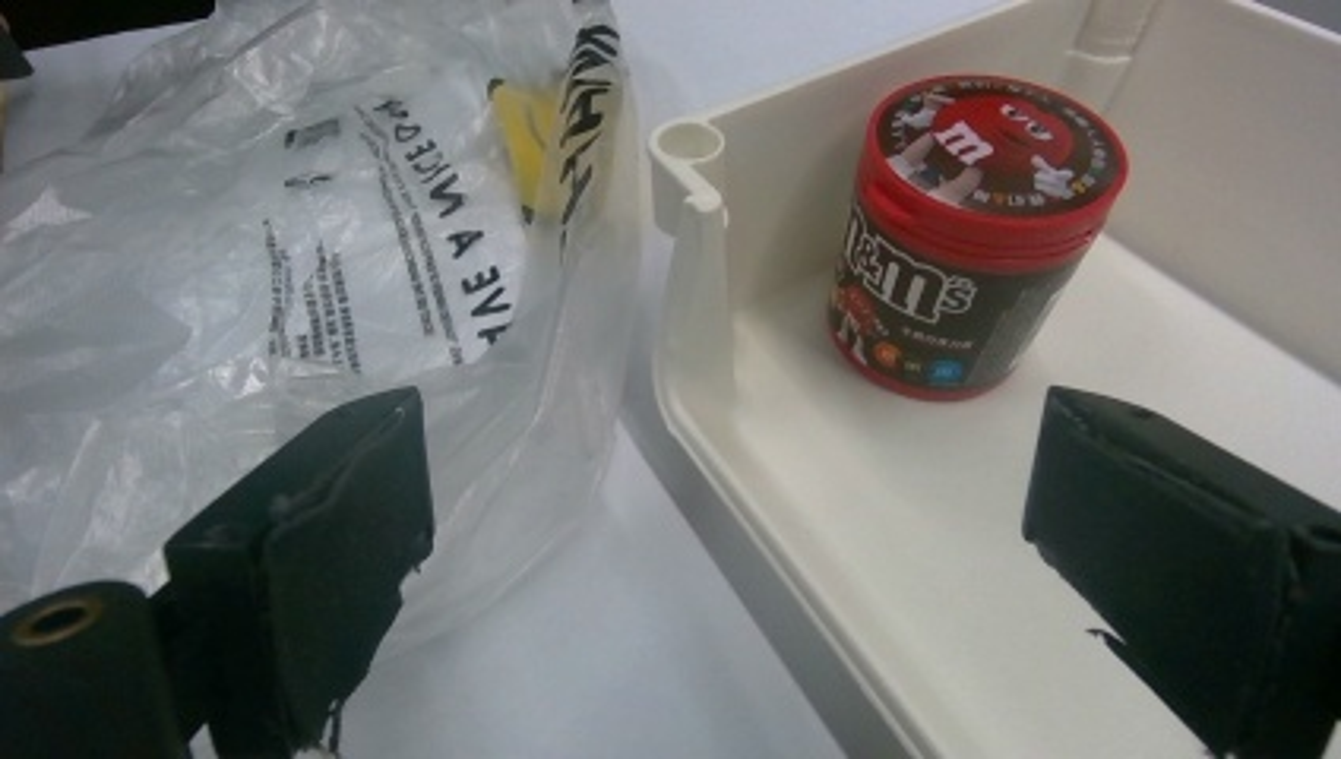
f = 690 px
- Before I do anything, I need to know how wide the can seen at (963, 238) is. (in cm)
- approximately 6.0 cm
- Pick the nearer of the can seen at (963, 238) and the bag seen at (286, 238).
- the can
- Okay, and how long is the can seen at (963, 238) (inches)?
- approximately 3.7 in
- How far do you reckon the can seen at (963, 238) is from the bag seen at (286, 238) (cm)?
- approximately 24.1 cm
